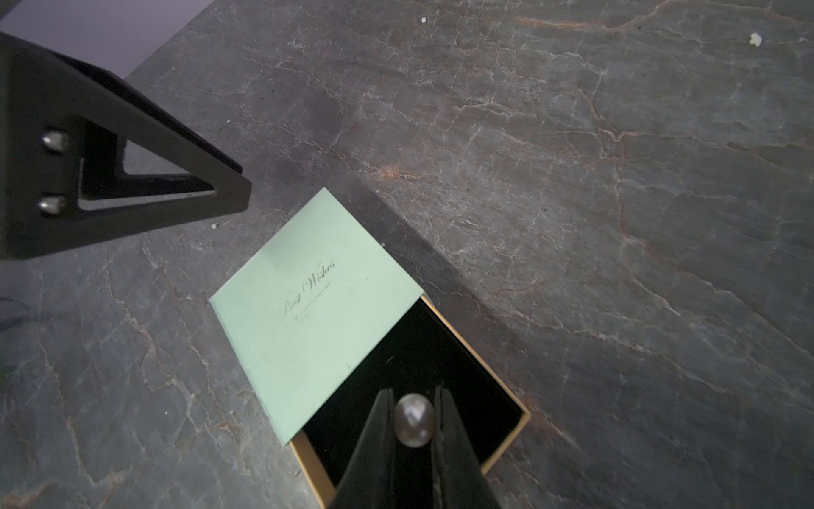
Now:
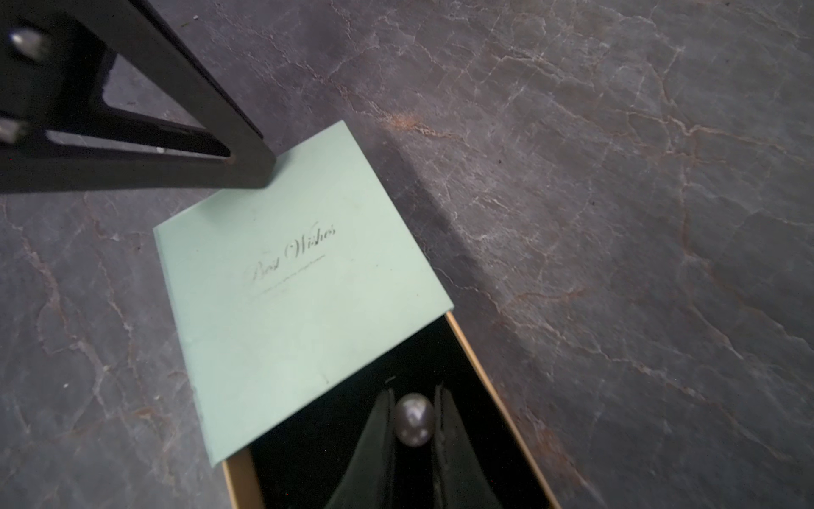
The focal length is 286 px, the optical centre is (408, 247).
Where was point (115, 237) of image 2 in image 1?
[188, 297]
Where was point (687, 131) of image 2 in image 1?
[616, 138]
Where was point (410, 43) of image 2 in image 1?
[389, 110]
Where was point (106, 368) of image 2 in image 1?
[193, 396]
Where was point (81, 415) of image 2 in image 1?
[179, 433]
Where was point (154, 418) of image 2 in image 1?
[231, 428]
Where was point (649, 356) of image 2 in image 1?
[602, 325]
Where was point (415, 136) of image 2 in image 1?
[400, 182]
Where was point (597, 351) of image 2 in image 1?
[560, 327]
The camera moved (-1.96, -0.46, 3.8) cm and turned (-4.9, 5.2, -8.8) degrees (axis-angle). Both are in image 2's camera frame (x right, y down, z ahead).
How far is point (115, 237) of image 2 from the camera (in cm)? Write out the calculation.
In image 1: (188, 297)
Lens distortion: small
With the camera's turn undone = (188, 297) rotated by (4.9, -5.2, 8.8) degrees = (141, 237)
Parallax in x = 141 − 115 = 26 px
Pixels from centre = 141 − 408 = -267 px
Depth = (focal length × move right − pixels from centre × move ahead) ÷ parallax = (286 × (-1.96) − (-267) × 3.8) ÷ 26 = (-560.56 − (-1014.6)) ÷ 26 = 454.04 ÷ 26 = 17.5 cm
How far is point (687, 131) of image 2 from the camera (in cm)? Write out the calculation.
In image 1: (616, 138)
Lens distortion: small
With the camera's turn undone = (616, 138) rotated by (4.9, -5.2, 8.8) degrees = (600, 148)
Parallax in x = 600 − 687 = -87 px
Pixels from centre = 600 − 408 = 192 px
Depth = (focal length × move right − pixels from centre × move ahead) ÷ parallax = (286 × (-1.96) − 192 × 3.8) ÷ (-87) = (-560.56 − 729.6) ÷ (-87) = -1290.16 ÷ (-87) = 14.8 cm
